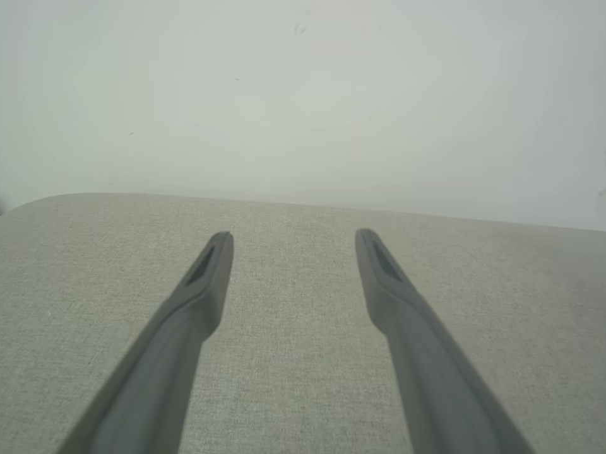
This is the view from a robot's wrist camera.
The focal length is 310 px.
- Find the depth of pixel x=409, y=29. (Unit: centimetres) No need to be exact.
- Maybe 53 cm.
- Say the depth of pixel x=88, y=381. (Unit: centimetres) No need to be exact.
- That's 21 cm.
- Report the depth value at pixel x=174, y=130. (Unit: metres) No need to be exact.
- Depth: 0.61 m.
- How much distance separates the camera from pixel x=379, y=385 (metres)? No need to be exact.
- The depth is 0.23 m.
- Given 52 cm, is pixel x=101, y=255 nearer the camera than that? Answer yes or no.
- yes
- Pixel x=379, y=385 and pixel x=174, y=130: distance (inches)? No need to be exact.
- Around 23 in, point to point.
